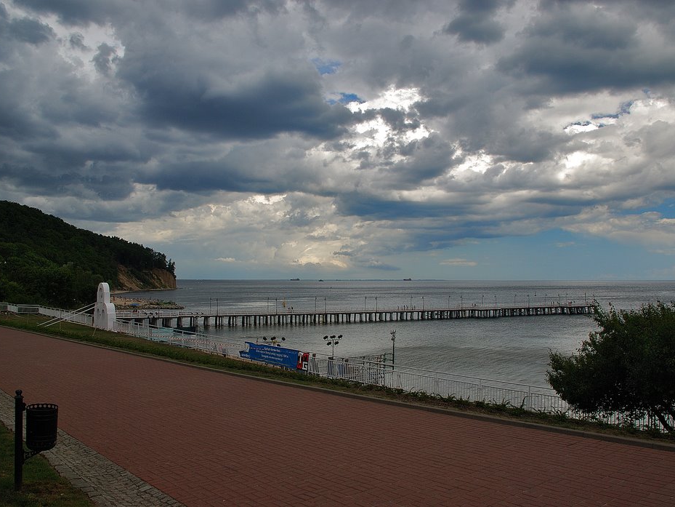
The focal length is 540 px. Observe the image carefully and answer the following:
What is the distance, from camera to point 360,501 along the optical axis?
22.2ft

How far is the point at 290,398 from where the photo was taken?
1380cm

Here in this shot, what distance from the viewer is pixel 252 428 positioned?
1064 centimetres

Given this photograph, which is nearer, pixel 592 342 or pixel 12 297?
pixel 592 342

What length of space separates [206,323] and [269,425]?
232 ft

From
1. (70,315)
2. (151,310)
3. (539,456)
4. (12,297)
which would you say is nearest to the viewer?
(539,456)

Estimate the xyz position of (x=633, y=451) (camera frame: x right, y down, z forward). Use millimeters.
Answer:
(5006, 3349, 8983)

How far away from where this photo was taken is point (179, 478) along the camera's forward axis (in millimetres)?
7746

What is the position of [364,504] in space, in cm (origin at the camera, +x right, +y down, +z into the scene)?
(34, 311, 666)

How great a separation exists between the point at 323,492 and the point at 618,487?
3973mm

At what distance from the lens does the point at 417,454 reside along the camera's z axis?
29.0 feet

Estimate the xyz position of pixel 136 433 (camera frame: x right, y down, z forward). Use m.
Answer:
(-3.83, 3.42, 10.34)

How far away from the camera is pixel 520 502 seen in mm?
6688

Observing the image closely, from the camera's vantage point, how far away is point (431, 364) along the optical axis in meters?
42.1

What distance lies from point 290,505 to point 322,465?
1.66 metres

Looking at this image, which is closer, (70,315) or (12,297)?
(70,315)

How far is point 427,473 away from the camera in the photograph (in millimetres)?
7872

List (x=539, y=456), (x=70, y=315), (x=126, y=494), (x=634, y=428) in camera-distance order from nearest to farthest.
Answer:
1. (x=126, y=494)
2. (x=539, y=456)
3. (x=634, y=428)
4. (x=70, y=315)

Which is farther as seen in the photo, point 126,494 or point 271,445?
point 271,445

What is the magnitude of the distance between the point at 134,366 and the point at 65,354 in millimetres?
5026

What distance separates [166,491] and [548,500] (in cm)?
498

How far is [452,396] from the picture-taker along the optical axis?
523 inches

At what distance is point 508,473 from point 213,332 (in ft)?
220
